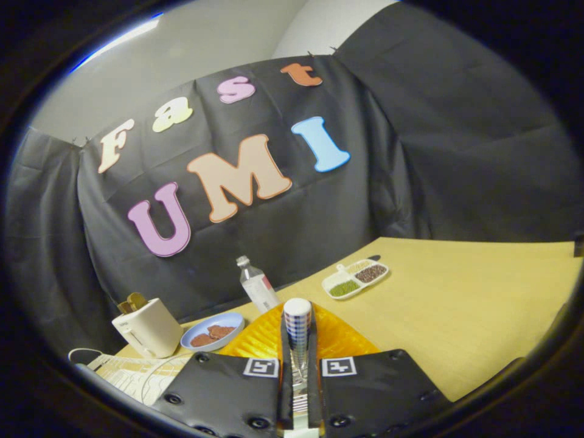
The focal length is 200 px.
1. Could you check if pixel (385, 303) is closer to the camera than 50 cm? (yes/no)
yes
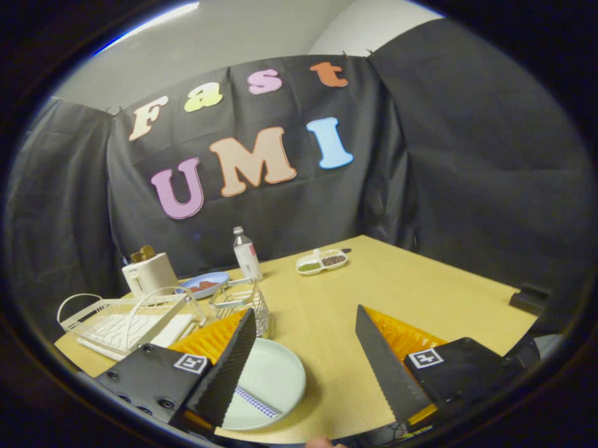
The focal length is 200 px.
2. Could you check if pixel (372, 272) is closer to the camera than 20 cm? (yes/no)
no
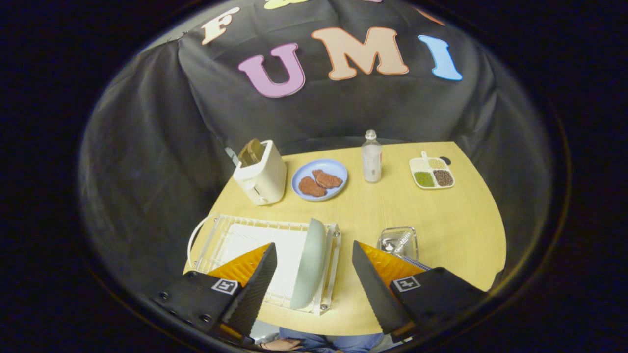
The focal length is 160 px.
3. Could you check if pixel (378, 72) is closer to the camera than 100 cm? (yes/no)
yes
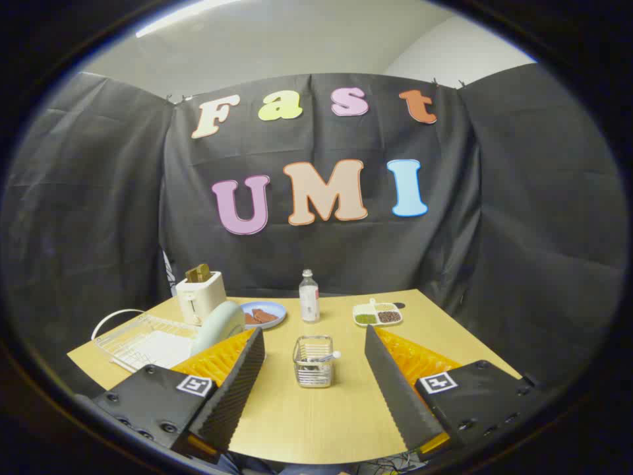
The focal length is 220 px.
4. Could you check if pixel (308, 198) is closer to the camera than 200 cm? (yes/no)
yes
